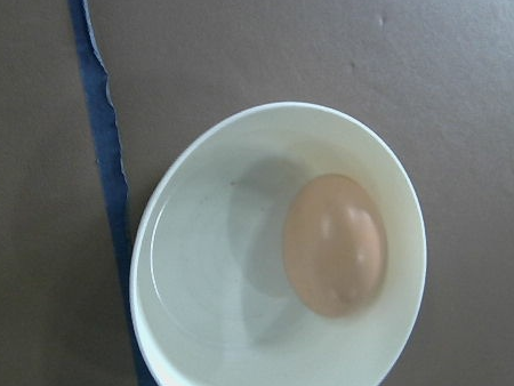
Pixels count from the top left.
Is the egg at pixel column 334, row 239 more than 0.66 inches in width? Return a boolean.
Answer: true
